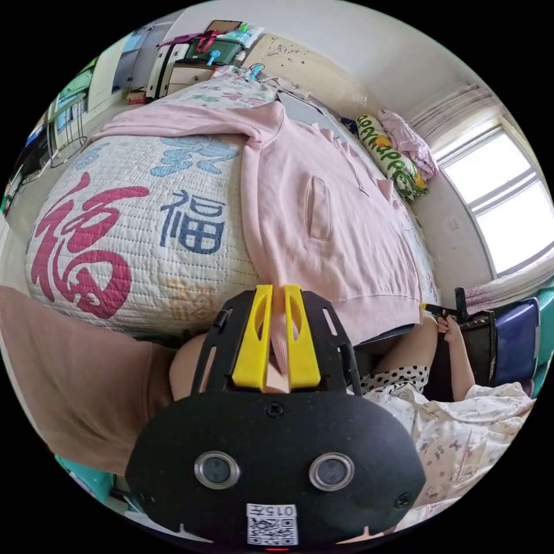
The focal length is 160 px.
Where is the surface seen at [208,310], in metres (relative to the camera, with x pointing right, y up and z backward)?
(-0.134, -0.052, -0.292)

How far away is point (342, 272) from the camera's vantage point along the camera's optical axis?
368 millimetres

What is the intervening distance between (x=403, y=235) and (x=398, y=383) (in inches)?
32.62

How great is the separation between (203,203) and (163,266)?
0.503 feet

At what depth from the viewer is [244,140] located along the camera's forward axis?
423 millimetres

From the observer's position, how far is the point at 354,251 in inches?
17.43

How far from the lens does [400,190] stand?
170.8cm

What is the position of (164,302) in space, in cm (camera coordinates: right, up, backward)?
(-19.7, -3.3, -24.1)

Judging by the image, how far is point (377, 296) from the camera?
44.3 centimetres

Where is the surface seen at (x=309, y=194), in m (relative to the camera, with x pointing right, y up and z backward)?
(0.089, 0.252, -0.418)

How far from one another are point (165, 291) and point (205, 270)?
8.0cm

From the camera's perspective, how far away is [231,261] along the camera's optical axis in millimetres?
284

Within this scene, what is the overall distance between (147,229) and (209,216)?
0.390 ft

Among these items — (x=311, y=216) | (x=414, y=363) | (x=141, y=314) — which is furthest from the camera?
(x=414, y=363)

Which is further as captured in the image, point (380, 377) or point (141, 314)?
point (380, 377)

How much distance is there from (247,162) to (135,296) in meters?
0.421

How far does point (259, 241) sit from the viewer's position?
30.4cm

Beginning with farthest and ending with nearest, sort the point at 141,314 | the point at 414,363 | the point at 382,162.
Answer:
the point at 382,162 → the point at 414,363 → the point at 141,314

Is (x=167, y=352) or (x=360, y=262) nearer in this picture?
(x=167, y=352)

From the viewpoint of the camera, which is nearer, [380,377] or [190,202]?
[190,202]

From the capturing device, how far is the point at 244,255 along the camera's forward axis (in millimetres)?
297

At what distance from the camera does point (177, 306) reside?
25.6cm

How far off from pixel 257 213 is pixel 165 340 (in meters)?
0.354
